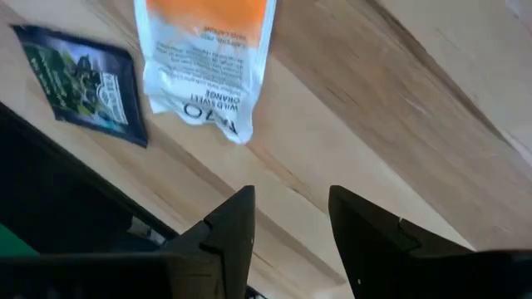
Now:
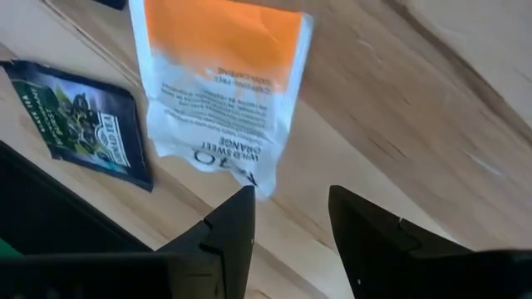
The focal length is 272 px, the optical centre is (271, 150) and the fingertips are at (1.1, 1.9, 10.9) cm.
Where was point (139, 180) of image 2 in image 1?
[135, 138]
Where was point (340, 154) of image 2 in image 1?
[304, 103]
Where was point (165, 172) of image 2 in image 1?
[158, 128]
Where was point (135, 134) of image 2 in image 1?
[132, 93]
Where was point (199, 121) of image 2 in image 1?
[188, 76]
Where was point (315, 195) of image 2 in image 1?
[287, 143]
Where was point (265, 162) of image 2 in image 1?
[243, 111]
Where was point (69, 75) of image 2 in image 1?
[75, 39]
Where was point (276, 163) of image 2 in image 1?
[252, 111]
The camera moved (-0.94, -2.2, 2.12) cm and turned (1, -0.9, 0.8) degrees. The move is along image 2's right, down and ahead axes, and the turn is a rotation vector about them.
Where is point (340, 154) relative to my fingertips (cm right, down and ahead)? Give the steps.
Match in image 1: (304, 103)
Lens distortion: small
With the camera's turn undone = (304, 103) rotated by (-1, 0.9, -0.8) degrees = (308, 107)
Parallax in y = 107 − 154 = -47 px
Pixels from centre = 107 − 150 = -43 px
Depth = (focal length × move down − pixels from centre × move ahead) ÷ parallax = (272 × (-2.2) − (-43) × 2.12) ÷ (-47) = (-598.4 − (-91.16)) ÷ (-47) = -507.24 ÷ (-47) = 10.8 cm
Right of the camera = (x − centre x) × depth ÷ focal length = (340 − 271) × 10.8 ÷ 272 = 2.7 cm
Down from the camera = (y − centre y) × depth ÷ focal length = (154 − 150) × 10.8 ÷ 272 = 0.2 cm
Offset = (right, down, depth) − fingertips = (2.7, 0.2, 10.8) − (1.1, 1.9, 10.9) = (1.6, -1.7, -0.1) cm
Between the fingers? maybe
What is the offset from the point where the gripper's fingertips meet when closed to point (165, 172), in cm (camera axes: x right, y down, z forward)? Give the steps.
Match in image 1: (158, 128)
Lens distortion: small
With the camera's turn undone = (158, 128) rotated by (-1, 0.9, -0.8) degrees = (163, 134)
Parallax in y = 134 − 172 = -38 px
Pixels from centre = 134 − 150 = -16 px
Depth = (focal length × move down − pixels from centre × move ahead) ÷ parallax = (272 × (-2.2) − (-16) × 2.12) ÷ (-38) = (-598.4 − (-33.92)) ÷ (-38) = -564.48 ÷ (-38) = 14.9 cm
Right of the camera = (x − centre x) × depth ÷ focal length = (165 − 271) × 14.9 ÷ 272 = -5.8 cm
Down from the camera = (y − centre y) × depth ÷ focal length = (172 − 150) × 14.9 ÷ 272 = 1.2 cm
Offset = (right, down, depth) − fingertips = (-5.8, 1.2, 14.9) − (1.1, 1.9, 10.9) = (-6.9, -0.7, 4.0) cm
Between the fingers? no
